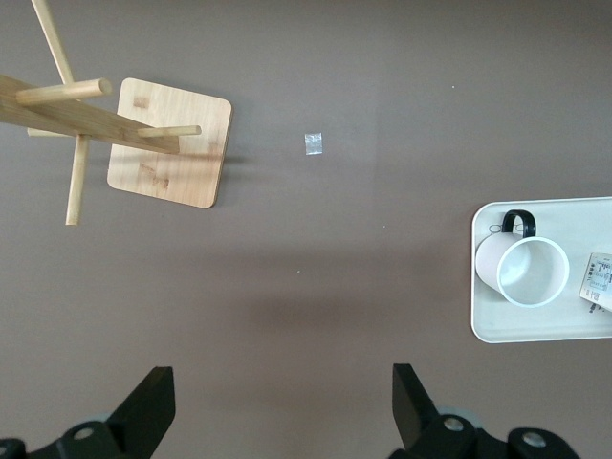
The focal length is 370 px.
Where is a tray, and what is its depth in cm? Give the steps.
Position in the image: (579, 224)
Opposite edges: (541, 200), (541, 340)
Apparent size = 340 - 200 = 140 px
Physical size ≈ 22.0 cm
Distance = focal length · physical size / apparent size = 370 · 22.0 / 140 = 58.1 cm
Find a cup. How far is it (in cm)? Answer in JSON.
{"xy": [526, 267], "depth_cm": 56.3}
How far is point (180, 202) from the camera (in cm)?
54.3
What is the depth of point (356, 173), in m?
0.54
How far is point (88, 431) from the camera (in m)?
0.10
